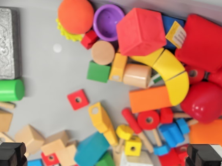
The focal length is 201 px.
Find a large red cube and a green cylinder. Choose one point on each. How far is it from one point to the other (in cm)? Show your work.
Large red cube: pixel (141, 31), depth ≈ 30.2 cm
Green cylinder: pixel (7, 90), depth ≈ 37.9 cm
Offset in the image plane ≈ 25.4 cm
Depth offset = 37.9 − 30.2 = 7.7 cm
Total distance = √(offset in the image plane² + depth offset²) = √(25.4² + 7.7²) = 26.5 cm
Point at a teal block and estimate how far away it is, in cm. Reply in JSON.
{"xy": [90, 150], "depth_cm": 41.8}
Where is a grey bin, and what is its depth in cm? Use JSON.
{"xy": [56, 79], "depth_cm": 41.6}
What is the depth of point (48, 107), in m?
0.431
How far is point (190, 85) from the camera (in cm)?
41.6
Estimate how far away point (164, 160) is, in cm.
44.8
